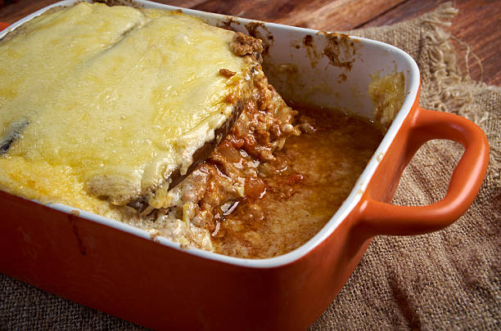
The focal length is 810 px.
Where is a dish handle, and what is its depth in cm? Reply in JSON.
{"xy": [458, 183], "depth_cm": 46.6}
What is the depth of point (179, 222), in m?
0.500
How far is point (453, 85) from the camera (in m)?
0.681
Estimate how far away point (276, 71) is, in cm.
62.5
